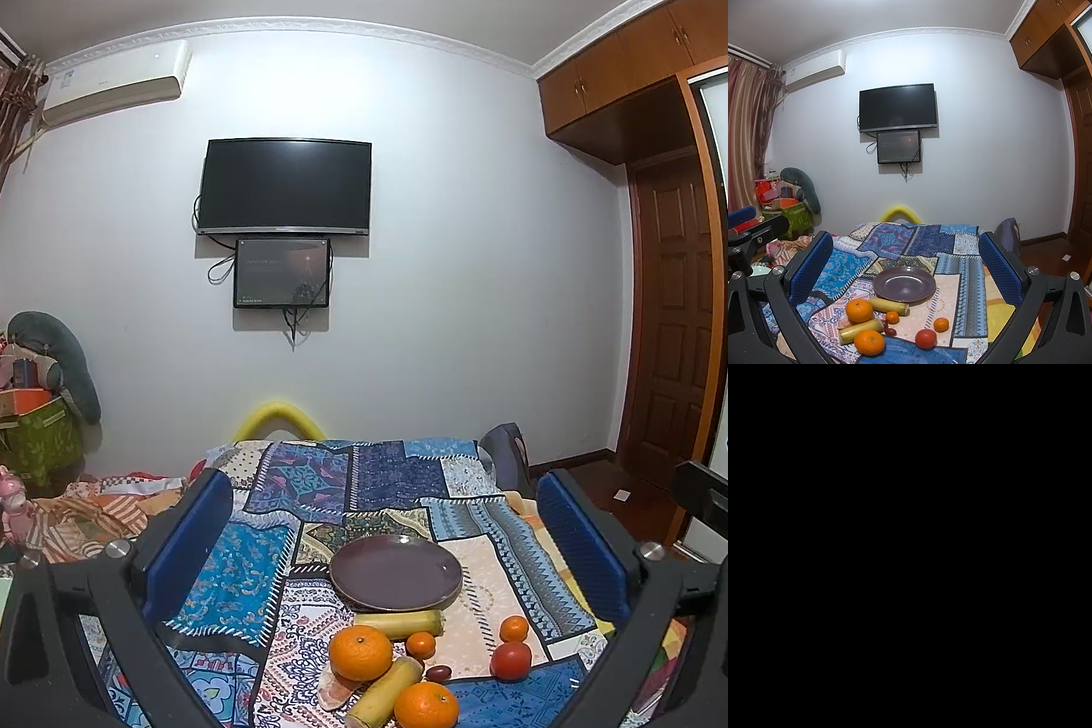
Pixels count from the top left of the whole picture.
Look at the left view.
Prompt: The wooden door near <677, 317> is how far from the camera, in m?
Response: 1.518 m

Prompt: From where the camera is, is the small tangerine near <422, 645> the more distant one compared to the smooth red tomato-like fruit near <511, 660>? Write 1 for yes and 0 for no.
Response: 1

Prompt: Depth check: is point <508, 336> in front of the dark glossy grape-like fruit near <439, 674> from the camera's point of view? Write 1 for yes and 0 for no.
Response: 0

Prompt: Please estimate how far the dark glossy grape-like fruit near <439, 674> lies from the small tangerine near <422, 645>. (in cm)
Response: 4.5 cm

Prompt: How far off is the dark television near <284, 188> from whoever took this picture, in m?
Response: 1.387 m

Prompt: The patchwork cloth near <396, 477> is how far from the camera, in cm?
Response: 78.2 cm

